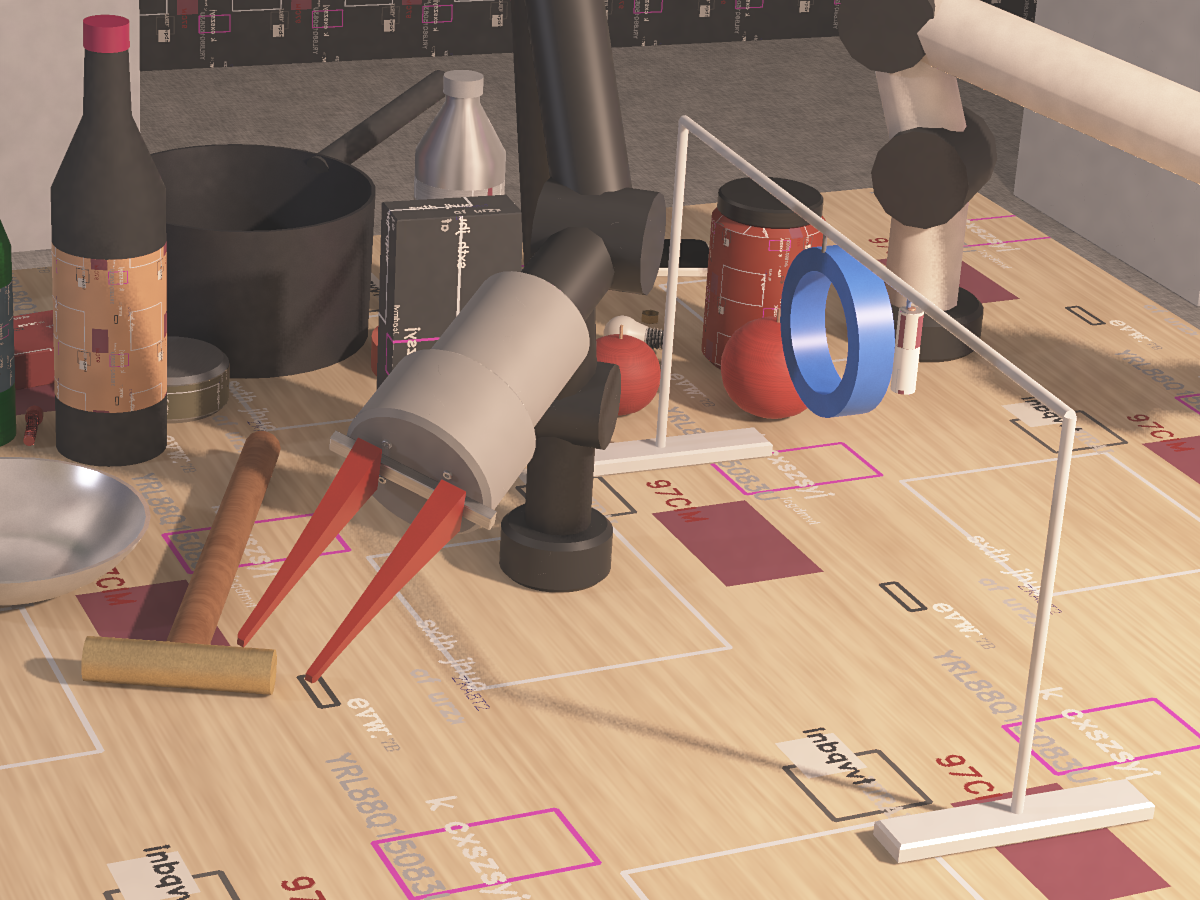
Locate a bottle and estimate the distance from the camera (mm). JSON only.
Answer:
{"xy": [109, 271], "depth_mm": 1899}

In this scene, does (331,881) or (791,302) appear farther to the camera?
(791,302)

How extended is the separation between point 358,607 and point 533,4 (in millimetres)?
369

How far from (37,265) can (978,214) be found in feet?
6.856

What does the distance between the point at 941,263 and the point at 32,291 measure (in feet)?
2.313

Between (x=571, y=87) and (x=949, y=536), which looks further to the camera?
(x=949, y=536)

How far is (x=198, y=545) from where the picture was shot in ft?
6.085

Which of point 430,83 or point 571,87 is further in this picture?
point 430,83

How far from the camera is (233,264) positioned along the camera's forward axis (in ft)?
6.789

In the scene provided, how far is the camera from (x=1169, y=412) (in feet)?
7.058

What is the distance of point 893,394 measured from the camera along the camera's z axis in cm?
215.2

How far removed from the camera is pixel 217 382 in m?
2.034

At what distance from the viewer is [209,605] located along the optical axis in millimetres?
1730

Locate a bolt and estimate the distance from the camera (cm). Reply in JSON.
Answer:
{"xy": [32, 424], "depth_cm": 198.9}

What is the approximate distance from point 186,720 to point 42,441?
0.403m

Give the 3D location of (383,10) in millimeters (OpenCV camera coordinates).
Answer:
(-399, -810, 5303)

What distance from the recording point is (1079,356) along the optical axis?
7.363ft

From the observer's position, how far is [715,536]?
6.270ft

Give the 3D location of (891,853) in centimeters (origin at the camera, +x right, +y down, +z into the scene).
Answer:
(15.8, 21.8, 155.6)
